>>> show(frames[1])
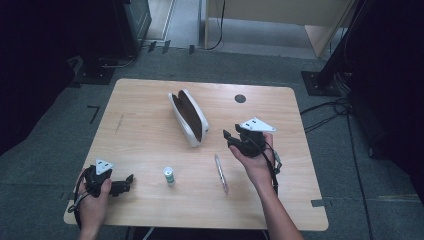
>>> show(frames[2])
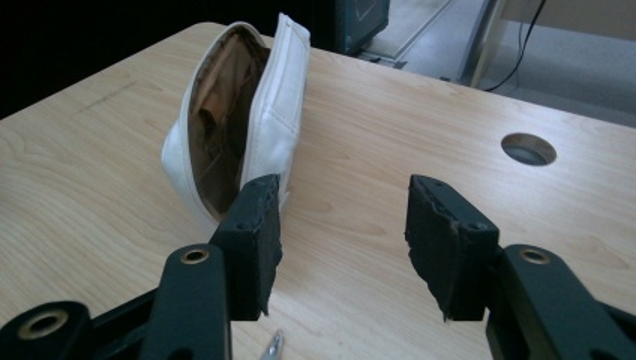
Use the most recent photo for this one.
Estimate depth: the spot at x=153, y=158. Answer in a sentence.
It's 0.338 meters away.

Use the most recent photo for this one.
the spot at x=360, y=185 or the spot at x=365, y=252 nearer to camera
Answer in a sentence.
The spot at x=365, y=252 is closest.

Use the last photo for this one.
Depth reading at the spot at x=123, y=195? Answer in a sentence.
It's about 0.304 meters away.

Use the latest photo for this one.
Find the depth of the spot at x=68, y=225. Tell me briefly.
Around 0.284 meters.

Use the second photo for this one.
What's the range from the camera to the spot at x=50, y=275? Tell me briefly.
About 0.252 meters from the camera.

